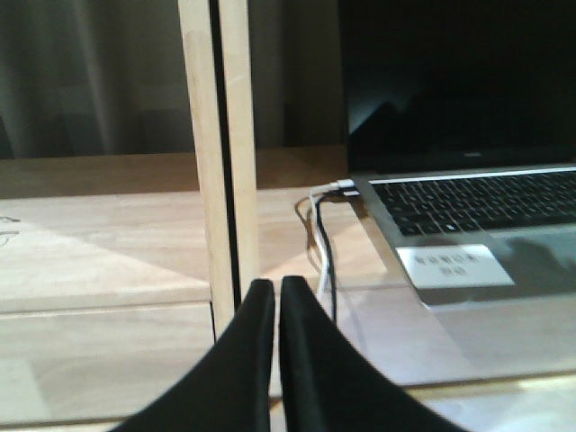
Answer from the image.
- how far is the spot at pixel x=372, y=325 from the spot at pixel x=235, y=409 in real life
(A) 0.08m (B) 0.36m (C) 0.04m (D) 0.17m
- (B)
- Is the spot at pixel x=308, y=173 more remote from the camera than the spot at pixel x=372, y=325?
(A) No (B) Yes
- (B)
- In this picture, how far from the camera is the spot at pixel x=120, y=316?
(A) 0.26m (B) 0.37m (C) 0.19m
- (B)
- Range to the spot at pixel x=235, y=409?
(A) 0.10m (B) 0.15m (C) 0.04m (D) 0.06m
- (D)
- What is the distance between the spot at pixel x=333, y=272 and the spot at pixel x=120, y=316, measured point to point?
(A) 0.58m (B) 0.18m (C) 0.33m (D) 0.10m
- (B)
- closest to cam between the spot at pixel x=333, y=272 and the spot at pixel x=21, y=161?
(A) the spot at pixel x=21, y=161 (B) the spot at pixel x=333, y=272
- (B)
